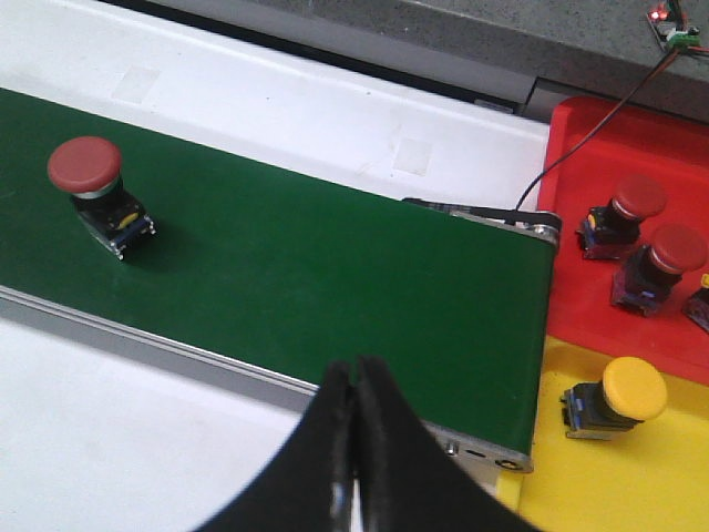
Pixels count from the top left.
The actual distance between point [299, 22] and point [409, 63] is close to 11.5 cm.
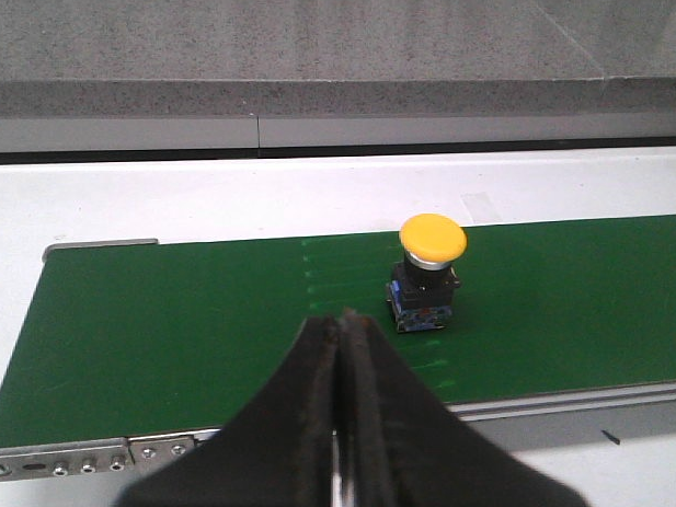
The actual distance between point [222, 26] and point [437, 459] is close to 63.1 cm.
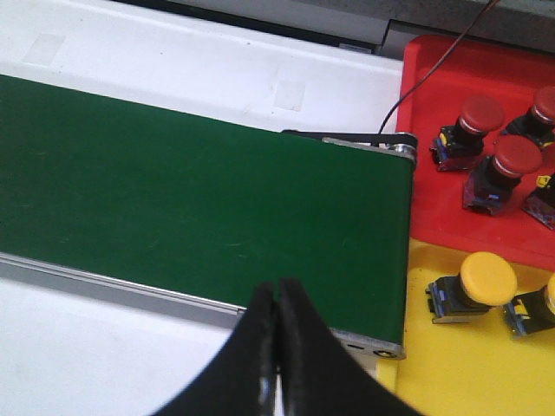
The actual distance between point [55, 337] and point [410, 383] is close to 27.7 cm.
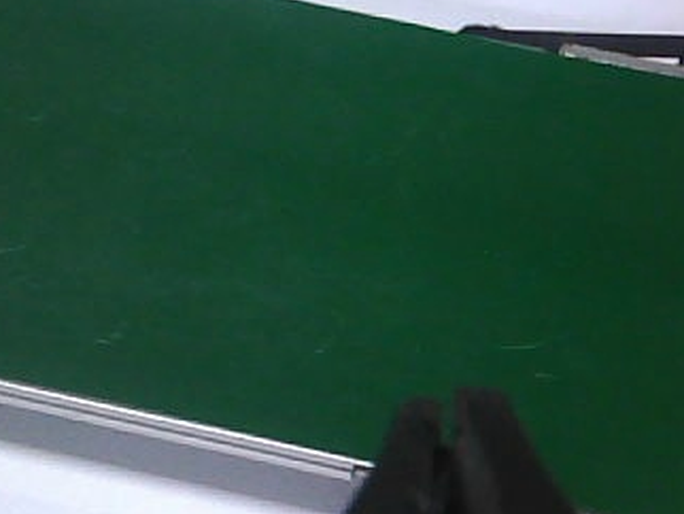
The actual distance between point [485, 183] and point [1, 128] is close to 15.2 cm.
